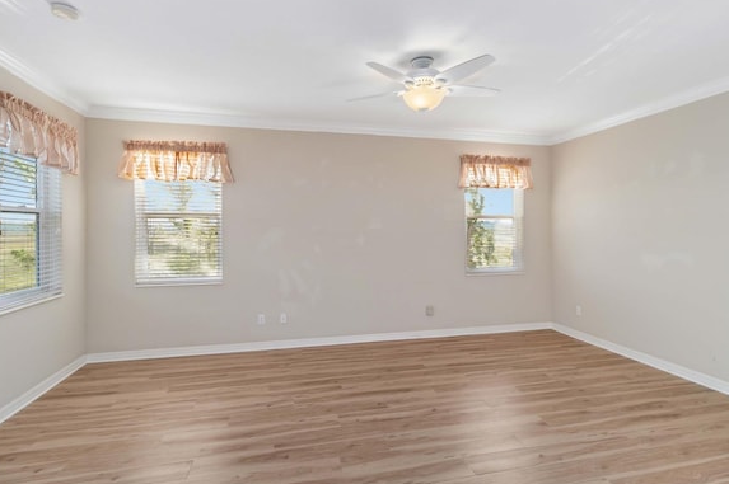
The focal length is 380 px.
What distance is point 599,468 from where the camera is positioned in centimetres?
220

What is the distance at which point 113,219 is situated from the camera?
404 centimetres

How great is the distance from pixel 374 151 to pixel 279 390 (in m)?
2.86

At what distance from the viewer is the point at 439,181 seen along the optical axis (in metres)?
4.83

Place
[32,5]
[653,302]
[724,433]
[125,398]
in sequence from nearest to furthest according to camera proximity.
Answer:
[32,5] → [724,433] → [125,398] → [653,302]

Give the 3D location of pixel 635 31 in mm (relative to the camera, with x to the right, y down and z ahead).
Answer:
(1725, -1343, 2359)

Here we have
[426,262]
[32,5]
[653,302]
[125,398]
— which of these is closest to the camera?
[32,5]

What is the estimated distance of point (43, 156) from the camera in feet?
10.0

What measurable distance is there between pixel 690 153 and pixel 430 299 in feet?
9.86

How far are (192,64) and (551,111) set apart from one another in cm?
347

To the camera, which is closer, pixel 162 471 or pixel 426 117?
pixel 162 471

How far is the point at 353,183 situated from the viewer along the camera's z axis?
4597mm

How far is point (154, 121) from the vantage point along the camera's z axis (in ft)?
13.3

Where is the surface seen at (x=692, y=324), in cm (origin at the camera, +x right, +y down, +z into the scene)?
(303, 76, 346)

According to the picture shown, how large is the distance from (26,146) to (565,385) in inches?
186

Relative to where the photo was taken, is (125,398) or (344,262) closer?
(125,398)

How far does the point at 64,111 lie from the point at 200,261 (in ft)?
6.05

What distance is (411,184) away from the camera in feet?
15.6

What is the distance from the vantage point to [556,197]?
5106 mm

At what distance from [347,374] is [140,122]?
11.0 feet

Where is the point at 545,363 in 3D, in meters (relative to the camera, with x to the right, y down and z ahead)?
(1.85, 1.25, 3.88)

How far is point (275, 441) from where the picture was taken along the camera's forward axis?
99.4 inches
